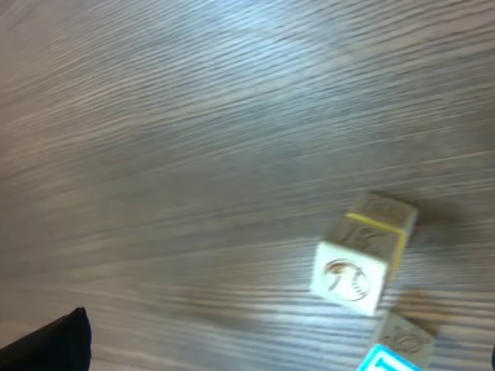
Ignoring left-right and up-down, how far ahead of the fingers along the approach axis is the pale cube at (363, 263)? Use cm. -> Approximately 7.3 centimeters
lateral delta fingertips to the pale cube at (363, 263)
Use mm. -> 29 millimeters right
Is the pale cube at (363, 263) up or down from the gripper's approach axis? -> Down
